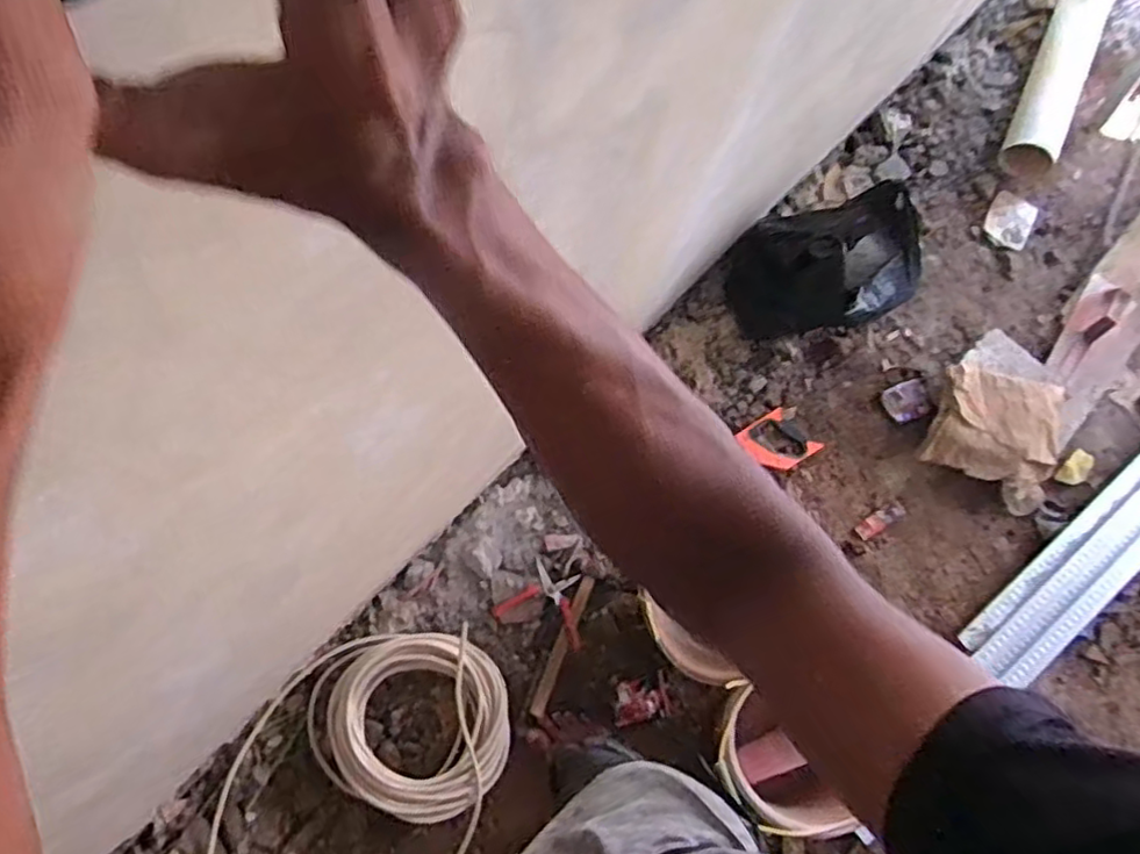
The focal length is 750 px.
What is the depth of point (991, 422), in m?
1.502
